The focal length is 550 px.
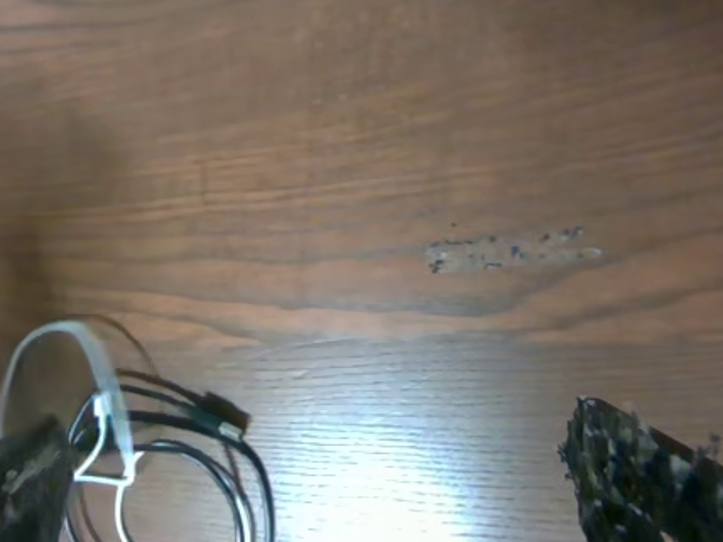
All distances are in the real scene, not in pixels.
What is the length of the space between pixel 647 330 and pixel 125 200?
0.297 m

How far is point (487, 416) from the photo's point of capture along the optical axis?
291 millimetres

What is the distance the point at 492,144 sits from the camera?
0.281m

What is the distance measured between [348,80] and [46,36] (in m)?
0.210

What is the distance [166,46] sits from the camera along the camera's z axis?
12.50 inches

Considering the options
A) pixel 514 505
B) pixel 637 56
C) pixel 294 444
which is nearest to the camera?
pixel 637 56

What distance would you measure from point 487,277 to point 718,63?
137 millimetres

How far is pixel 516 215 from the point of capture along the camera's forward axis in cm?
28.1

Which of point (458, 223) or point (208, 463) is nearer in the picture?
point (458, 223)

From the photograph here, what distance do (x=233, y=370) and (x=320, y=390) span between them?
5.4 cm

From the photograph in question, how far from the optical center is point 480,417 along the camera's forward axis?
29.2 centimetres

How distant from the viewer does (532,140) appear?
27.6 cm

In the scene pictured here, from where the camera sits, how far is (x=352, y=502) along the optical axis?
1.023 feet

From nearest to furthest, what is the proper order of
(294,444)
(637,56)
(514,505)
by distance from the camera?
(637,56), (514,505), (294,444)

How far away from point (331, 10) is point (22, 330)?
0.959ft

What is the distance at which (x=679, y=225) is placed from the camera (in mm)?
265

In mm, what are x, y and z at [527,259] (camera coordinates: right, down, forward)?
(81, -6, 281)

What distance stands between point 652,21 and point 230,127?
0.710 feet

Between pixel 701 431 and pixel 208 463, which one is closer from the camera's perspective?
pixel 701 431

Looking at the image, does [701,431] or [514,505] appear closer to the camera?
[701,431]

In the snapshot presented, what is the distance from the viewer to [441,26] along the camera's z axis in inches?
11.10

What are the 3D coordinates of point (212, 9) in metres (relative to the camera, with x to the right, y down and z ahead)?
(-0.087, -0.153, 0.309)

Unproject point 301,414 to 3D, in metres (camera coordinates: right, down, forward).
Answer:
(-0.035, 0.083, 0.315)
